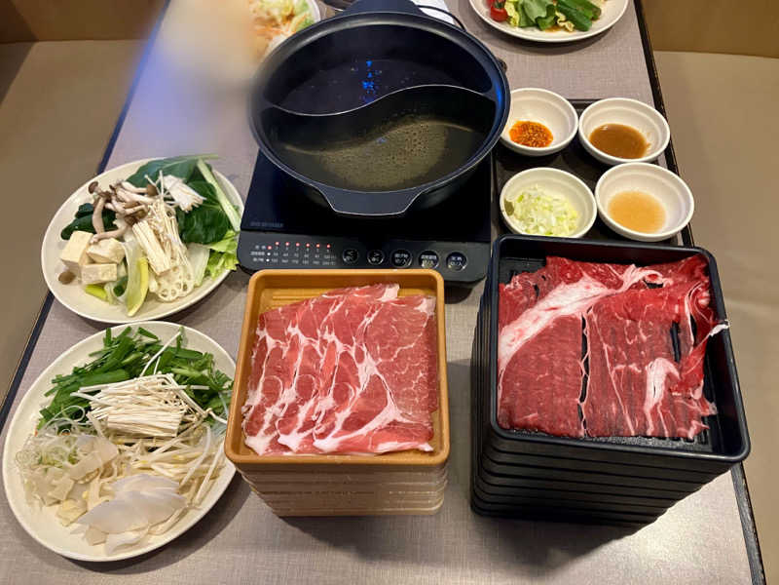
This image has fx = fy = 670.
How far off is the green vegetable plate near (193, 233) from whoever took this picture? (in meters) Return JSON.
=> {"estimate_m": 0.794}
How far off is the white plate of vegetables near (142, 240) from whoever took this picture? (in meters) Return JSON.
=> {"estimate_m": 0.777}
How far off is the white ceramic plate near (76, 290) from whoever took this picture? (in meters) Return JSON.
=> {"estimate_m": 0.783}
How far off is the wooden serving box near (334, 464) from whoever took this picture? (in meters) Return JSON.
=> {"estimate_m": 0.519}
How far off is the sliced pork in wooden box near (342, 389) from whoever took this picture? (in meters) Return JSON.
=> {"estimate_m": 0.584}
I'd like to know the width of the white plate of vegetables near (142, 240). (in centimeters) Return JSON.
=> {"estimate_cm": 24.8}
